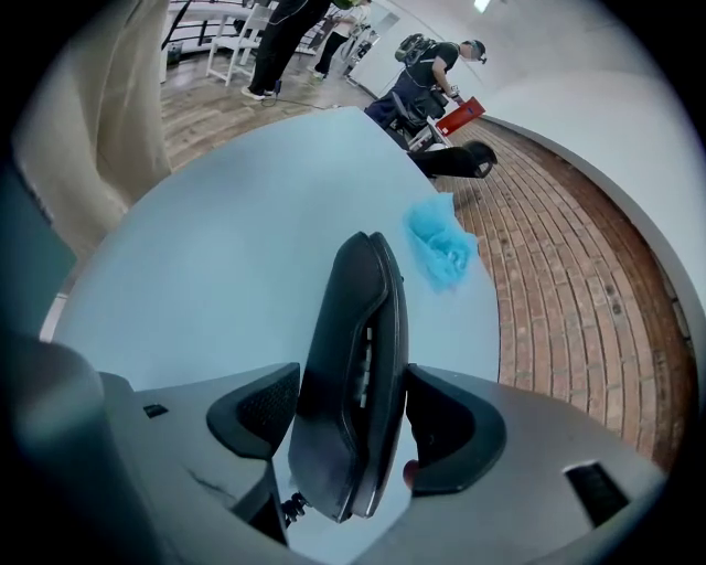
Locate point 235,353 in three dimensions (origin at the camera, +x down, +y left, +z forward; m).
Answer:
(0.045, 0.072, 0.086)

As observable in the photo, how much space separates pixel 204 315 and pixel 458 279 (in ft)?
1.016

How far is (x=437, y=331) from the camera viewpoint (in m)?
0.218

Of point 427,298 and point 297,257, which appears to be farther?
point 427,298

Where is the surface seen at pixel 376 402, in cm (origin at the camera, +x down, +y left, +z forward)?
(6.5, -1.3, 7.8)

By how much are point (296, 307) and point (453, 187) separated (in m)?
1.790

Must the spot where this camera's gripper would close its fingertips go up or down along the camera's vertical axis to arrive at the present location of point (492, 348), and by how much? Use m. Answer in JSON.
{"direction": "down", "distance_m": 0.145}

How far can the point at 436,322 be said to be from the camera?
221mm

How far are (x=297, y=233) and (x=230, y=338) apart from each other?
0.092 meters

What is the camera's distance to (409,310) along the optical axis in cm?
19.1

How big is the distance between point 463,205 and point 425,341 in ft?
4.237

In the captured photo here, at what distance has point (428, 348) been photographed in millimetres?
198

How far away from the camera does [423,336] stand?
196 mm

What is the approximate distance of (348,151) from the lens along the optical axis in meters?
0.204

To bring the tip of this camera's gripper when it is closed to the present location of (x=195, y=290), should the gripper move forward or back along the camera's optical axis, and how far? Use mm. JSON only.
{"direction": "back", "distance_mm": 26}

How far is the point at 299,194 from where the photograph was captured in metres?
0.141

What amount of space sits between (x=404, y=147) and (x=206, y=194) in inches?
64.97

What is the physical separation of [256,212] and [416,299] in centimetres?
19.6

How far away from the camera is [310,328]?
119 mm

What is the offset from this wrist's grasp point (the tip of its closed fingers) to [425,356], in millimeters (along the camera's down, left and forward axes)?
(42, -99, 84)

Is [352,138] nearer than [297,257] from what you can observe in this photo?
No

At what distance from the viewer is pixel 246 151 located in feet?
0.384

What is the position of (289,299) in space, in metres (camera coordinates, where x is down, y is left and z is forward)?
(0.013, 0.045, 0.115)

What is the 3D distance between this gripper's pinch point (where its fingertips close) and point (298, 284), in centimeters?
6.3

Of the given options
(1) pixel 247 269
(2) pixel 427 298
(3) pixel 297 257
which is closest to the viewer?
(1) pixel 247 269

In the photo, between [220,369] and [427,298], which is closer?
[220,369]

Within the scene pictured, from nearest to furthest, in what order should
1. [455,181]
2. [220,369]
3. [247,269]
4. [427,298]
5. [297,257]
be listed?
[220,369]
[247,269]
[297,257]
[427,298]
[455,181]
